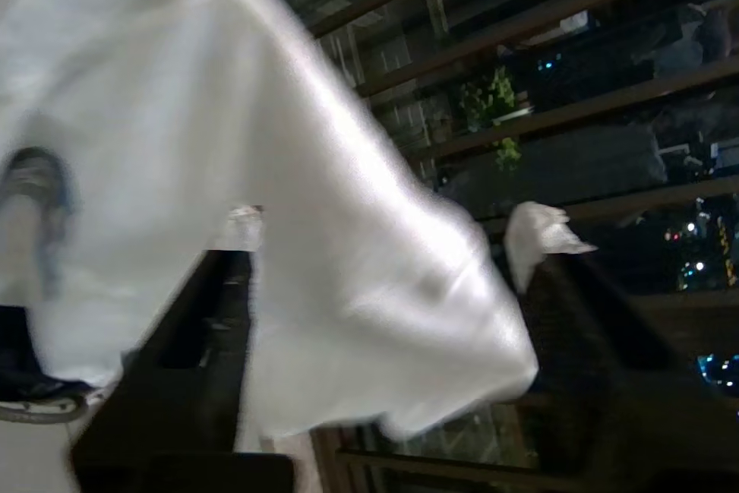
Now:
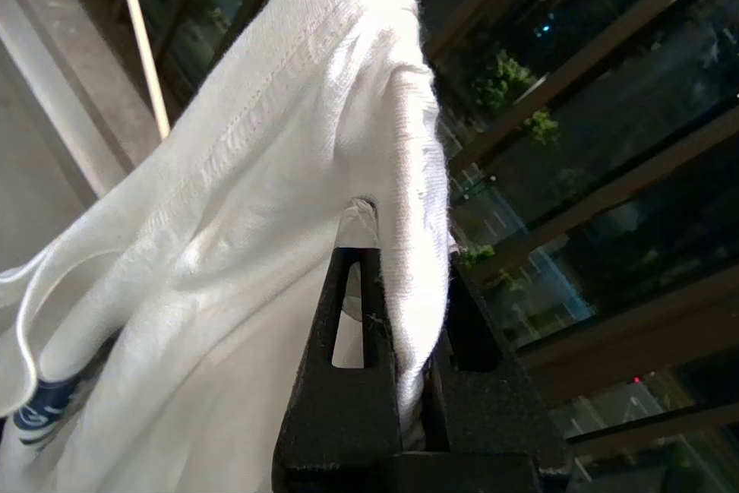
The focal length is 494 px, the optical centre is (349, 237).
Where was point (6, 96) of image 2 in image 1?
out of view
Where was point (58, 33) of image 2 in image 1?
out of view
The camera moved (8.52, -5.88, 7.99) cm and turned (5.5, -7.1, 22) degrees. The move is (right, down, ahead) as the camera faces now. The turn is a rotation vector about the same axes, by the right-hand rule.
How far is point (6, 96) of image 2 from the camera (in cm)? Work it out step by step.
Same point in image 1: out of view, so can't triangulate
Depth by eye: about 110.4 cm
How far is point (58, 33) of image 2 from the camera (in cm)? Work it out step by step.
Same point in image 1: out of view, so can't triangulate
Depth by eye: about 95.1 cm
